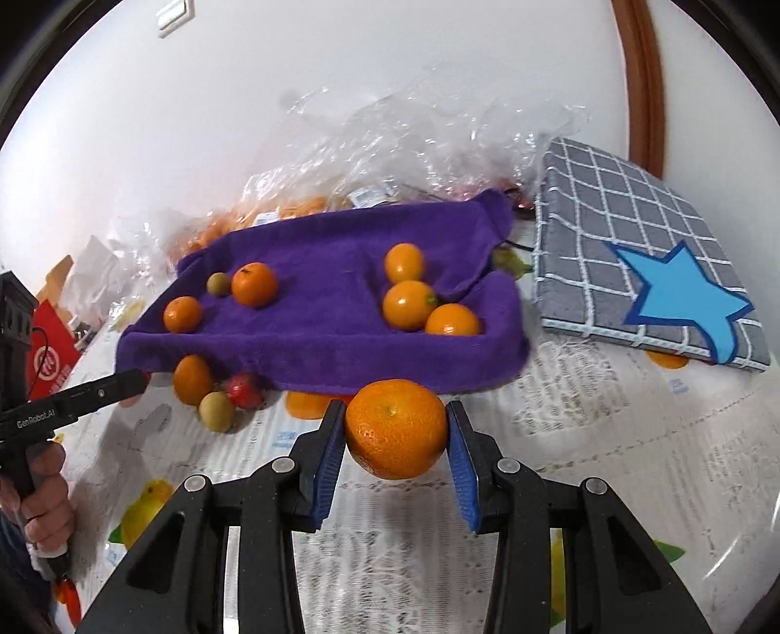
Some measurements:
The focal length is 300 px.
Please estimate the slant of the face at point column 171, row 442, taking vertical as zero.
90°

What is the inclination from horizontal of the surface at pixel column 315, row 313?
1°

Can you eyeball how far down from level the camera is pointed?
38°

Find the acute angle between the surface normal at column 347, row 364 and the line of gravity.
73°

